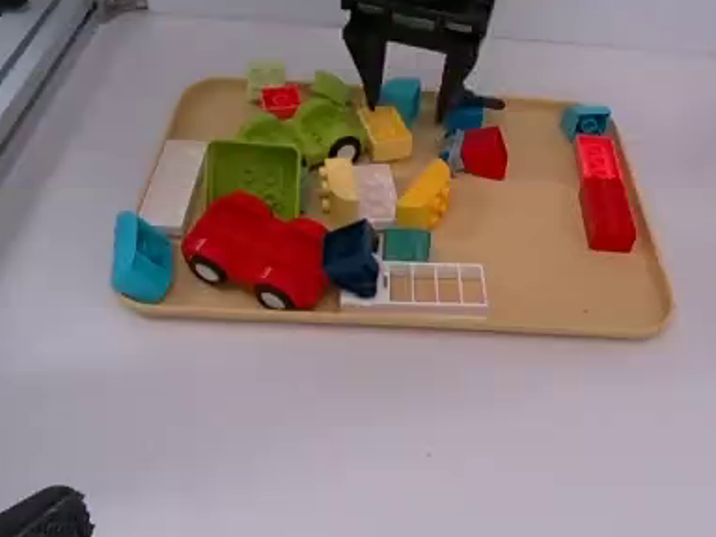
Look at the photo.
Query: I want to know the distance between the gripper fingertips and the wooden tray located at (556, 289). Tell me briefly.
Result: Approximately 0.430 metres.
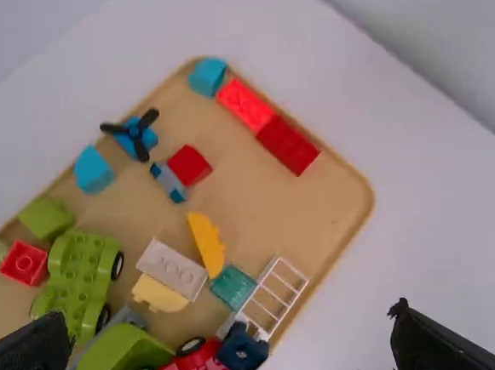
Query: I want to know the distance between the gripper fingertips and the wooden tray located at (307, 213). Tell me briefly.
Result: Approximately 0.279 metres.
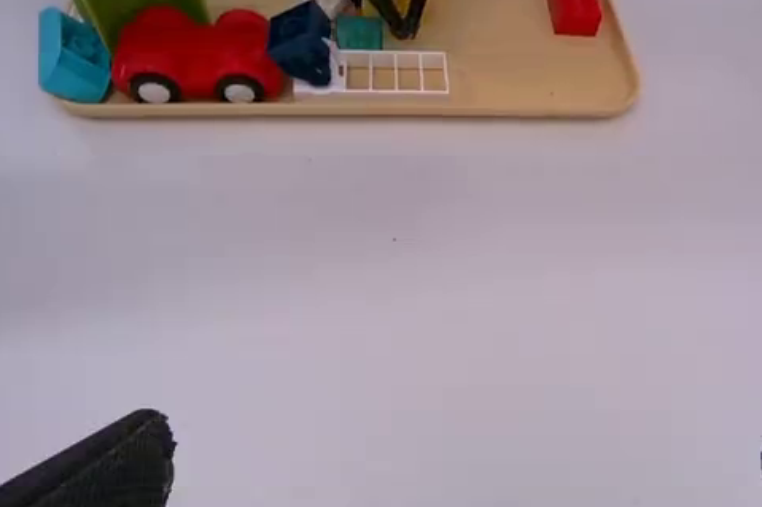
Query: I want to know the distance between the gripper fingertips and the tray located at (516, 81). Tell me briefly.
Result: Approximately 0.356 metres.
